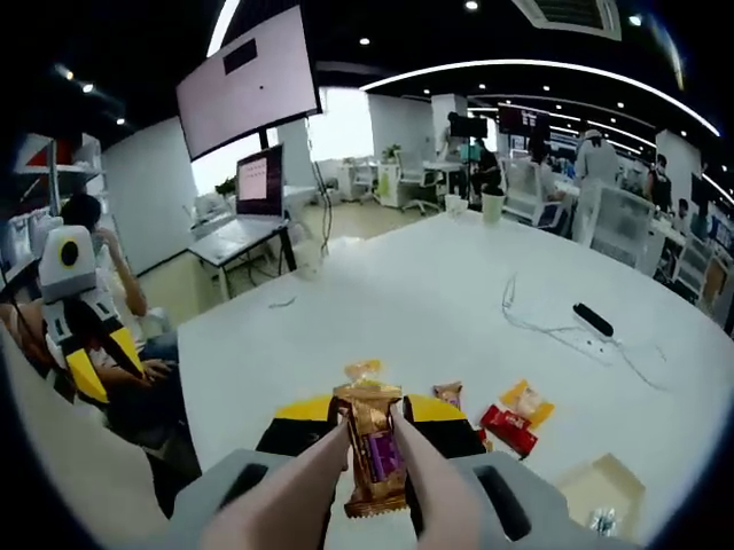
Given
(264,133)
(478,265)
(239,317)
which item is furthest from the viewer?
(264,133)

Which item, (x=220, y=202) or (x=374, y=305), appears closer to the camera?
(x=374, y=305)

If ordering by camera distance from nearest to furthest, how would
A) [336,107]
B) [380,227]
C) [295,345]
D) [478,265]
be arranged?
[295,345] < [478,265] < [380,227] < [336,107]

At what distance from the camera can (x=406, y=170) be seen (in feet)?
10.91

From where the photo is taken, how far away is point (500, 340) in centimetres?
36.1

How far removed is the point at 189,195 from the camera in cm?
294.8

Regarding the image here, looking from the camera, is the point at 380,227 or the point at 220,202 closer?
the point at 220,202

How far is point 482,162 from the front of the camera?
3.16 meters

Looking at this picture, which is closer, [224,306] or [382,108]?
[224,306]

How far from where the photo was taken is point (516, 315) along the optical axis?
1.338 ft

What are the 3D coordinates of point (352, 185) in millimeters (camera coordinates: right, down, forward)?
(-336, -1851, 4295)

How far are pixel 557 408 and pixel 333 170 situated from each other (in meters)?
5.09

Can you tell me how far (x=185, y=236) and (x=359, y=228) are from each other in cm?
292.9

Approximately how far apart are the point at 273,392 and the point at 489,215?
862 mm

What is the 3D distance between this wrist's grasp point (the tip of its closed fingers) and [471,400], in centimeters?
22.1

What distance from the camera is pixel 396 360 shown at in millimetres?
358

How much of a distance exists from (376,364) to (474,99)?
6.58 metres

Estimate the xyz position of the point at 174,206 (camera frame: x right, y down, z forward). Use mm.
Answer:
(-3174, -1247, 2847)

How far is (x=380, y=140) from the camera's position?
4.81m

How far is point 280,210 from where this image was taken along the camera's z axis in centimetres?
65.6

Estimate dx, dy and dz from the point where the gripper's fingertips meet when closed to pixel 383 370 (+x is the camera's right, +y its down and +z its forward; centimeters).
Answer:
(0.8, 7.4, 21.6)

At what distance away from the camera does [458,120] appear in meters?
2.81

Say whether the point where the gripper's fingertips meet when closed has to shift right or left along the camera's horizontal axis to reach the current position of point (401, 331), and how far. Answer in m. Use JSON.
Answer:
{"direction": "right", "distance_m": 0.043}

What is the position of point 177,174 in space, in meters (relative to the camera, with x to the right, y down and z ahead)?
(-3.111, -1.754, 2.685)

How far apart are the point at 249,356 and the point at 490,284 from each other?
51.7cm

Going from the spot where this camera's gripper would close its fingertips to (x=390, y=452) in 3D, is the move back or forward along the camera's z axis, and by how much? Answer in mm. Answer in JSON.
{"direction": "back", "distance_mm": 38}

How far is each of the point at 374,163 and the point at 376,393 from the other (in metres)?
4.54
